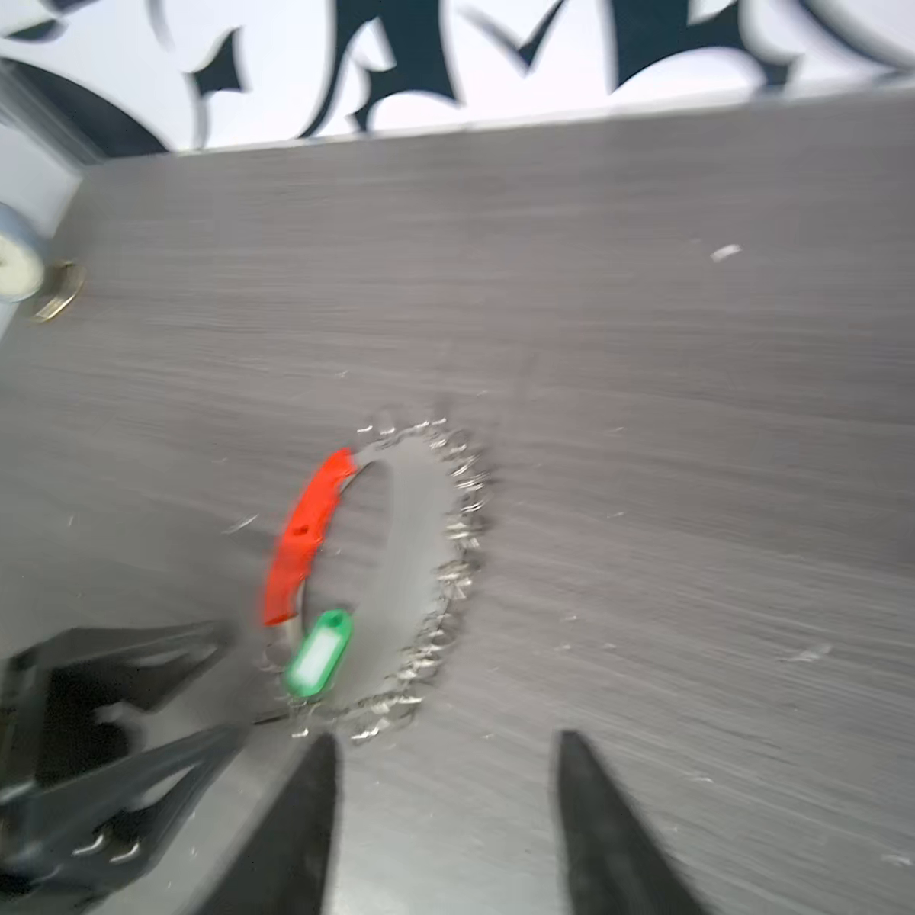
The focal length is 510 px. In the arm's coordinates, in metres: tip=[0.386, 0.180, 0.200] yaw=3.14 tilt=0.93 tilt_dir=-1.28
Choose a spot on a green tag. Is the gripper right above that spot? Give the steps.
Green tag: at (316, 659)
Going straight down, the gripper lands at: (583, 720)
Error right in the picture ≈ -0.154 m
Error up in the picture ≈ 0.032 m
Picture right, in the arm's axes = (cos(yaw), sin(yaw)) = (cos(3.14), sin(3.14)) = (-1.000, 0.002)
Picture up, in the arm's axes = (-sin(yaw), cos(yaw)) = (-0.002, -1.000)
Move = error right × picture right + error up × picture up = -0.154 × (-1.000, 0.002) + 0.032 × (-0.002, -1.000) = (0.154, -0.032) m
Target = tip + move = (0.386, 0.180) + (0.154, -0.032) = (0.540, 0.148) m
Length of the move = √(0.154² + (-0.032)²) = 0.157 m
Lined up (within 0.02 m)? 0.157 ≥ 0.02, so no
